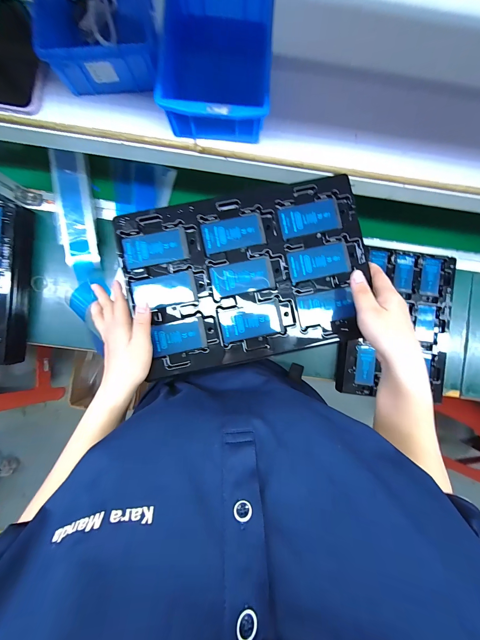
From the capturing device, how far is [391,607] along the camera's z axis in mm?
144

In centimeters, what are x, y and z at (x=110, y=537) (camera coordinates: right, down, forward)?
(-8.2, 13.7, 16.7)

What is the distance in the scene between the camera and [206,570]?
0.155m

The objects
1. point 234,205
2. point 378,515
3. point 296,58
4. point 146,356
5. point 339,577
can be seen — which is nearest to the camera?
point 339,577

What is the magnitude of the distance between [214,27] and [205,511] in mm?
589

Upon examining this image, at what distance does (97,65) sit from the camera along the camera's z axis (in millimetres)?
326

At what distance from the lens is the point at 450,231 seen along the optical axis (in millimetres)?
914

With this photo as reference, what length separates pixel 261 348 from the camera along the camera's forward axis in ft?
1.186

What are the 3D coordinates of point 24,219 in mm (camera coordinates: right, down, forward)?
(-454, -213, 555)

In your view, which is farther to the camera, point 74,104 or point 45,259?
point 45,259

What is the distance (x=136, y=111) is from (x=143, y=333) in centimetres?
40.8

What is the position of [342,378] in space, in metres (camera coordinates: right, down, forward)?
(0.227, 0.129, 0.574)

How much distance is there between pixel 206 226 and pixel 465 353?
2.129ft

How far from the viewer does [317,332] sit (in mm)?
350

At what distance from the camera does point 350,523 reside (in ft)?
0.576

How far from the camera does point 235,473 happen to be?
0.641 ft

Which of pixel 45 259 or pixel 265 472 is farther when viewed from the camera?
pixel 45 259

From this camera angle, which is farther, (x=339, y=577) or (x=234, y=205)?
(x=234, y=205)

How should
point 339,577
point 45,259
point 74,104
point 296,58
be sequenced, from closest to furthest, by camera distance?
1. point 339,577
2. point 74,104
3. point 296,58
4. point 45,259

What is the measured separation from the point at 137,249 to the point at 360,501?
1.188 feet

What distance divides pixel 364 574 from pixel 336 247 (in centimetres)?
33.2

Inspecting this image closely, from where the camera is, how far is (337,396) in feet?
1.831

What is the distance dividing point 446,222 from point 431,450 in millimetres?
938
